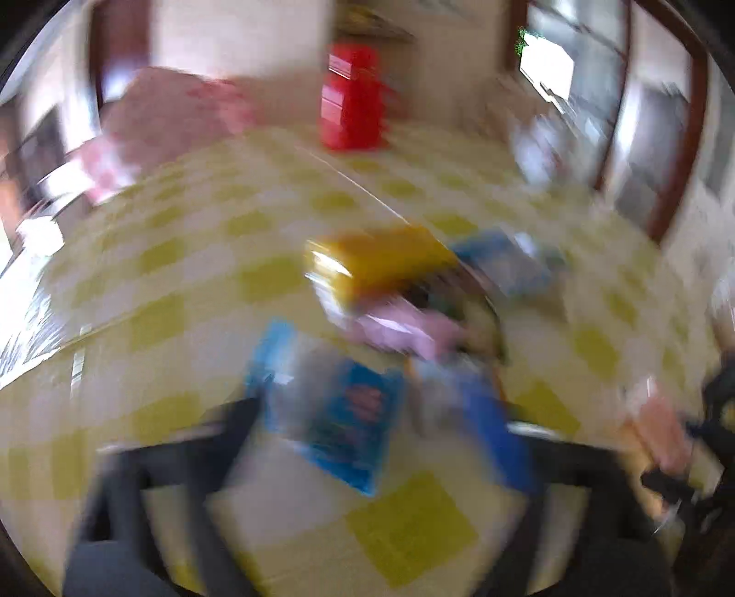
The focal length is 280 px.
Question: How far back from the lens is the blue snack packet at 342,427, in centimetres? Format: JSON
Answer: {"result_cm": 11.9}

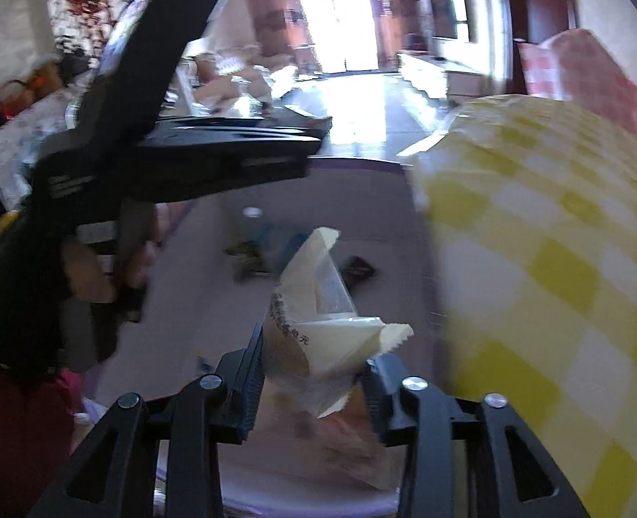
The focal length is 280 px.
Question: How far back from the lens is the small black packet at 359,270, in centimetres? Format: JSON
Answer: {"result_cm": 32.3}

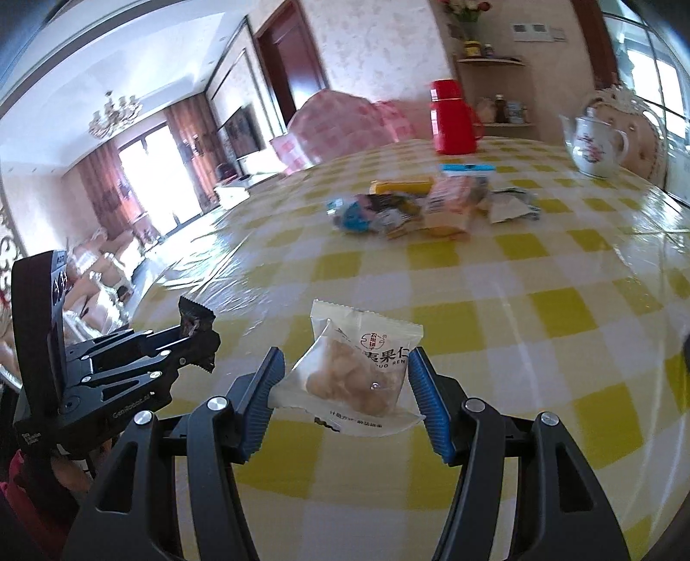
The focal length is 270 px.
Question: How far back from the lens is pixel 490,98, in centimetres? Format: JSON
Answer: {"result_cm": 97.1}

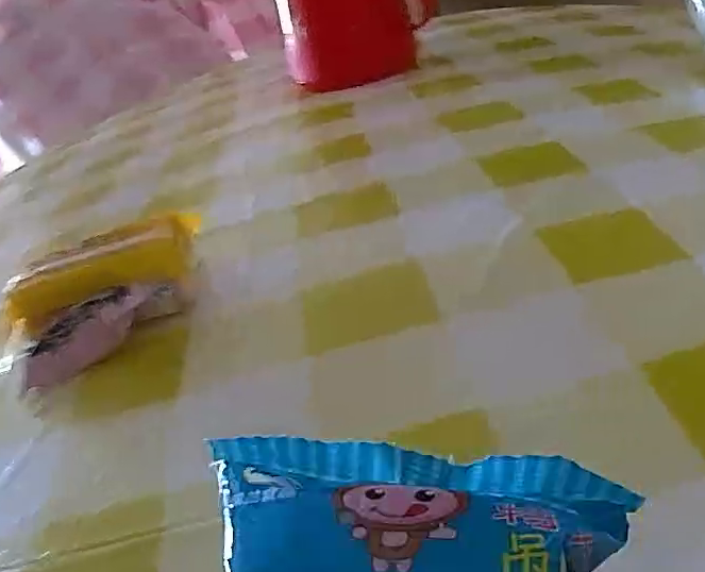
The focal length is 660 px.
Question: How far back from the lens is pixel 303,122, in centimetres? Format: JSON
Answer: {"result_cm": 56.8}

